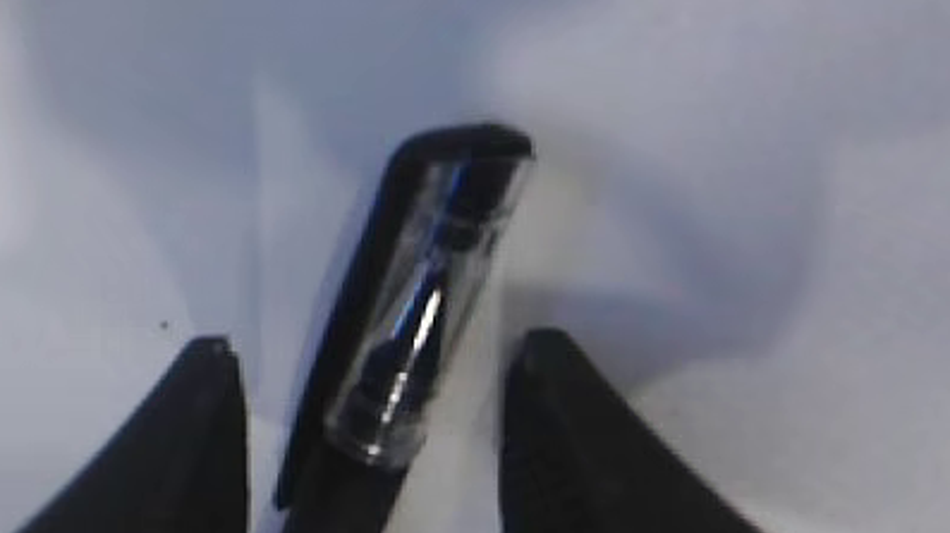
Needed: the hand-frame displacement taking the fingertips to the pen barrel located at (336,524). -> 0.3 centimetres left, 1.3 centimetres down and 0.8 centimetres back to get there.
